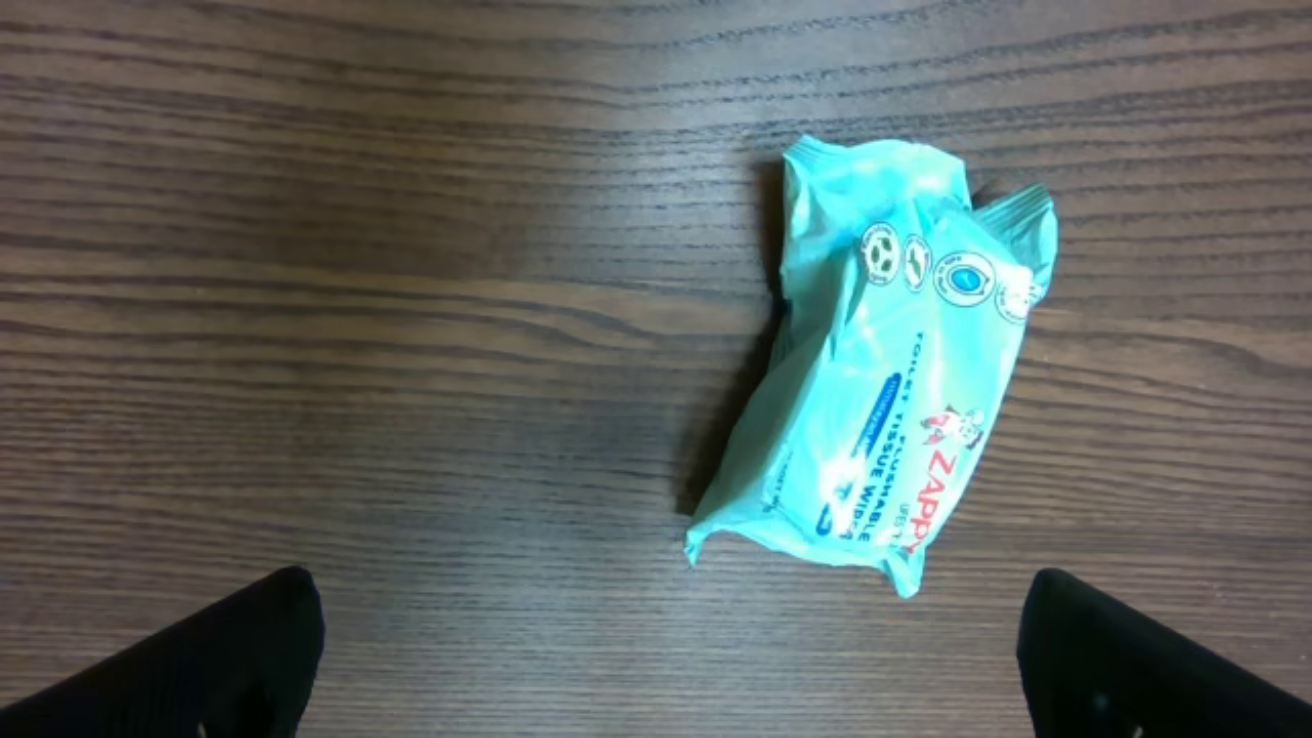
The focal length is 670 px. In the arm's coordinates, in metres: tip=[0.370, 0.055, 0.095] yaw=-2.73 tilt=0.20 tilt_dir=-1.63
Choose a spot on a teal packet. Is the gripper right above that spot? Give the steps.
Teal packet: at (917, 275)
Going straight down, the gripper lands at: (623, 387)
Error right in the picture ≈ 0.070 m
Error up in the picture ≈ 0.037 m
Picture right, in the arm's axes = (cos(yaw), sin(yaw)) = (cos(-2.73), sin(-2.73)) = (-0.916, -0.400)
Picture up, in the arm's axes = (-sin(yaw), cos(yaw)) = (0.400, -0.916)
Move = error right × picture right + error up × picture up = 0.070 × (-0.916, -0.400) + 0.037 × (0.400, -0.916) = (-0.049, -0.062) m
New position = tip + move = (0.370, 0.055) + (-0.049, -0.062) = (0.321, -0.007) m
Length of the move = √((-0.049)² + (-0.062)²) = 0.079 m
Lined up (within 0.02 m)? 0.079 ≥ 0.02, so no
